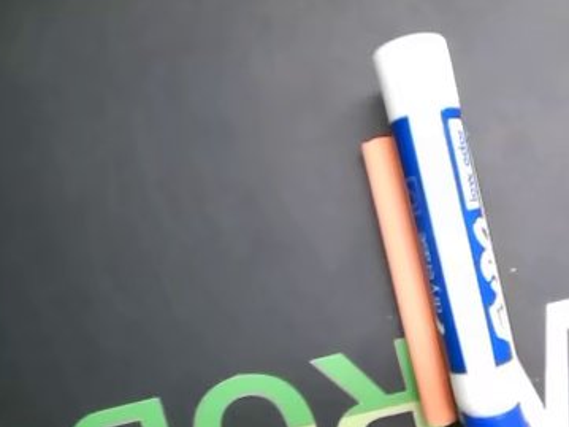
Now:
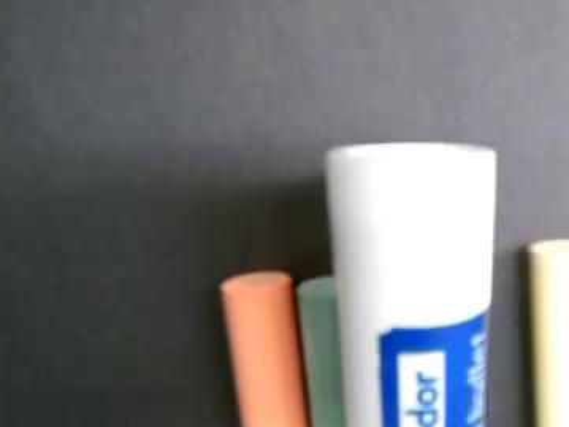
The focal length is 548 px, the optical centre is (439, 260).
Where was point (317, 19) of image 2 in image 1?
[396, 10]
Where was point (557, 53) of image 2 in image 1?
[512, 0]
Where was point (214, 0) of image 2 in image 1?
[348, 12]
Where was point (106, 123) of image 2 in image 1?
[302, 79]
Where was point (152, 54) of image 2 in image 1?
[322, 42]
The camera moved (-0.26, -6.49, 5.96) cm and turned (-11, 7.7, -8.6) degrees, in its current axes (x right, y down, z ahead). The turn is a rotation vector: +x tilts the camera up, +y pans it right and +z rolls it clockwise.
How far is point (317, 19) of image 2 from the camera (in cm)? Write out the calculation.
In image 1: (396, 10)
Lens distortion: small
With the camera's turn undone = (396, 10) rotated by (11, -7.7, 8.6) degrees = (363, -147)
Shift in y = -147 - 19 = -166 px
Pixels from centre = -147 - 260 = -407 px
Depth = (focal length * move down - pixels from centre * move ahead) / shift = (548 * (-6.49) - (-407) * 5.96) / (-166) = (-3556.52 - (-2425.72)) / (-166) = -1130.8 / (-166) = 6.8 cm
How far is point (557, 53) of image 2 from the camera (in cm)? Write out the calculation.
In image 1: (512, 0)
Lens distortion: small
With the camera's turn undone = (512, 0) rotated by (11, -7.7, 8.6) degrees = (492, -128)
Shift in y = -128 - 53 = -181 px
Pixels from centre = -128 - 260 = -388 px
Depth = (focal length * move down - pixels from centre * move ahead) / shift = (548 * (-6.49) - (-388) * 5.96) / (-181) = (-3556.52 - (-2312.48)) / (-181) = -1244.04 / (-181) = 6.9 cm
